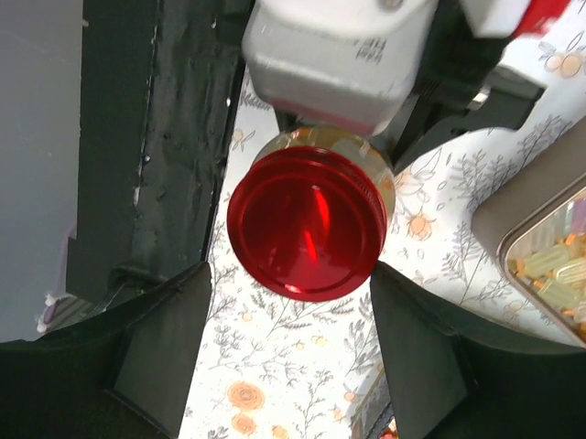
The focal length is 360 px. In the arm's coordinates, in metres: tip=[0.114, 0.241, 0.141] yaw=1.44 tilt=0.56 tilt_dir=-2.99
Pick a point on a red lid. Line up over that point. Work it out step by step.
Red lid: at (308, 217)
Where the gripper would land: (290, 269)
Offset right in the picture ≈ 0.008 m
Offset up in the picture ≈ 0.025 m
Picture right, in the arm's axes = (cos(yaw), sin(yaw)) = (cos(1.44), sin(1.44)) = (0.130, 0.991)
Picture up, in the arm's axes = (-sin(yaw), cos(yaw)) = (-0.991, 0.130)
Move = offset right · picture right + offset up · picture up = 0.008 · (0.130, 0.991) + 0.025 · (-0.991, 0.130) = (-0.024, 0.011) m
Goal = tip + move = (0.114, 0.241) + (-0.024, 0.011) = (0.090, 0.252) m
Distance to move = √((-0.024)² + 0.011²) = 0.026 m
Already lined up (within 0.02 m)? 0.026 ≥ 0.02, so no
